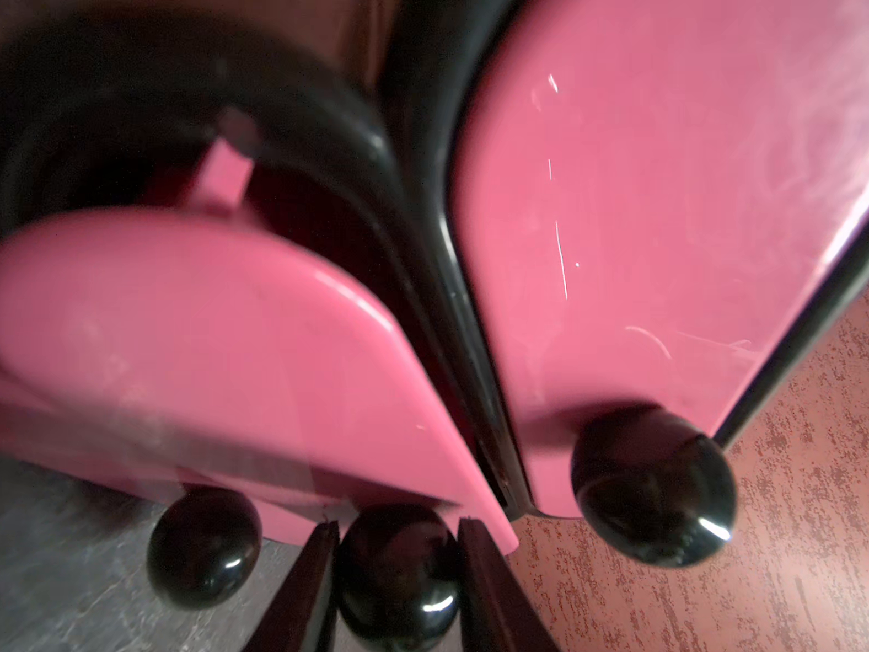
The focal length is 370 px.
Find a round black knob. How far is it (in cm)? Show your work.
Position in the image: (202, 555)
Opposite edges: (157, 524), (251, 571)
Apparent size = sqrt((251 - 157)**2 + (571 - 524)**2) = 105 px
Physical size ~ 2.9 cm
Distance from the camera = focal length * physical size / apparent size = 370 * 2.9 / 105 = 10.2 cm
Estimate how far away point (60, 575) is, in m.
0.103
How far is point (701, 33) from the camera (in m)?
0.033
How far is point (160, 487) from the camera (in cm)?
11.3
